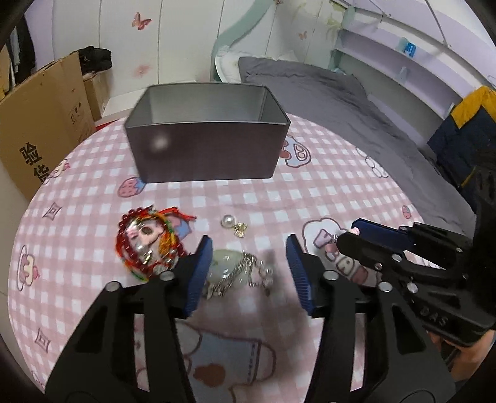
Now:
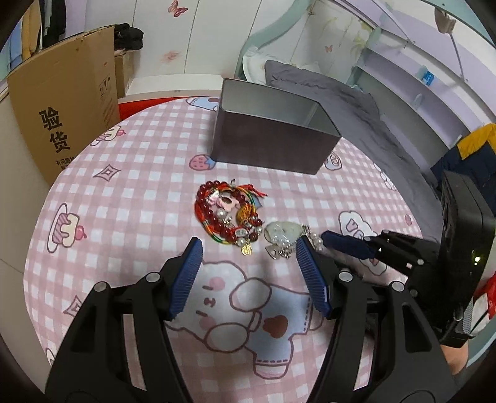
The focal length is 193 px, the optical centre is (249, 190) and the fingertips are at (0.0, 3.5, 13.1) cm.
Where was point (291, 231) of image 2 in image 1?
[225, 262]
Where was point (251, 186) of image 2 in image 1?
[176, 209]
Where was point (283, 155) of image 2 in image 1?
[223, 161]
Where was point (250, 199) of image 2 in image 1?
[168, 228]
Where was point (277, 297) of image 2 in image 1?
[209, 343]
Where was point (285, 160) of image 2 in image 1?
[227, 166]
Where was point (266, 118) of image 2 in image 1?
[185, 123]
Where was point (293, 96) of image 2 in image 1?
[233, 88]
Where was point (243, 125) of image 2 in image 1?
[157, 137]
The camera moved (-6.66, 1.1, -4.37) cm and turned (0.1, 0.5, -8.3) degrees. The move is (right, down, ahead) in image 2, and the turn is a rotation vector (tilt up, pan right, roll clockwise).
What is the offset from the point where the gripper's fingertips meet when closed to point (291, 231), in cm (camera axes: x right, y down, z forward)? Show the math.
Same point in image 1: (225, 262)
Lens distortion: small
Without the rotation = (225, 262) rotated by (-0.1, -0.5, 8.3) degrees = (213, 258)
Disparity in x = 213 − 291 = -78 px
Pixels from centre = 213 − 249 = -36 px
Depth = (focal length × move right − pixels from centre × move ahead) ÷ disparity = (193 × (-6.66) − (-36) × (-4.37)) ÷ (-78) = (-1285.38 − 157.32) ÷ (-78) = -1442.7 ÷ (-78) = 18.5 cm
Right of the camera ≈ 4.2 cm
Down from the camera ≈ 4.1 cm
Offset = (right, down, depth) − fingertips = (4.2, 4.1, 18.5) − (0.0, 3.5, 13.1) = (4.2, 0.6, 5.4) cm
Between the fingers? no
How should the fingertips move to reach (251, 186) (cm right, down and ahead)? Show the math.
Same point in image 1: (176, 209)
Lens distortion: small
Without the rotation = (176, 209) rotated by (-0.1, -0.5, 8.3) degrees = (172, 199)
Disparity in x = 172 − 251 = -79 px
Pixels from centre = 172 − 249 = -77 px
Depth = (focal length × move right − pixels from centre × move ahead) ÷ disparity = (193 × (-6.66) − (-77) × (-4.37)) ÷ (-79) = (-1285.38 − 336.49) ÷ (-79) = -1621.87 ÷ (-79) = 20.5 cm
Right of the camera = (x − centre x) × depth ÷ focal length = (251 − 249) × 20.5 ÷ 193 = 0.2 cm
Down from the camera = (y − centre y) × depth ÷ focal length = (186 − 190) × 20.5 ÷ 193 = -0.4 cm
Offset = (right, down, depth) − fingertips = (0.2, -0.4, 20.5) − (0.0, 3.5, 13.1) = (0.2, -3.9, 7.4) cm
Between the fingers? no
